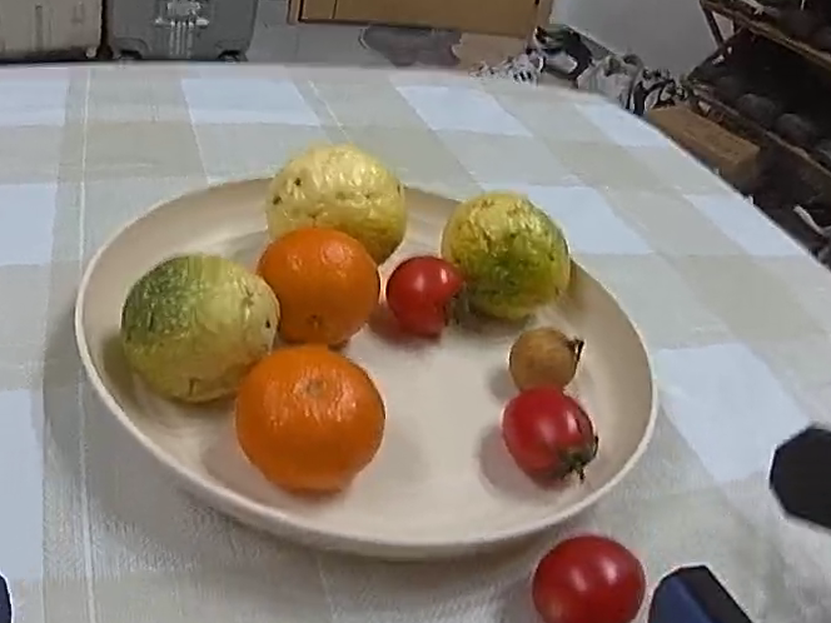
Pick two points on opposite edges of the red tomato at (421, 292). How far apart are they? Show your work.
True size ≈ 2.9 cm
Endpoints: (406, 331), (436, 257)
Size in pixels = √((436 − 406)² + (331 − 257)²) = 80 px
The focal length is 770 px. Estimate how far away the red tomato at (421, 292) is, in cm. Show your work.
Depth = focal length × true size / size in pixels = 770 × 2.9 / 80 = 27.9 cm
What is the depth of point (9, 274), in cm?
28.7
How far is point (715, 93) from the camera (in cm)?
152.9
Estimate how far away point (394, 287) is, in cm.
27.6
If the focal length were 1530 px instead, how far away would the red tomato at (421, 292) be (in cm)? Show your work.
Depth = focal length × true size / size in pixels = 1530 × 2.9 / 80 = 55.5 cm
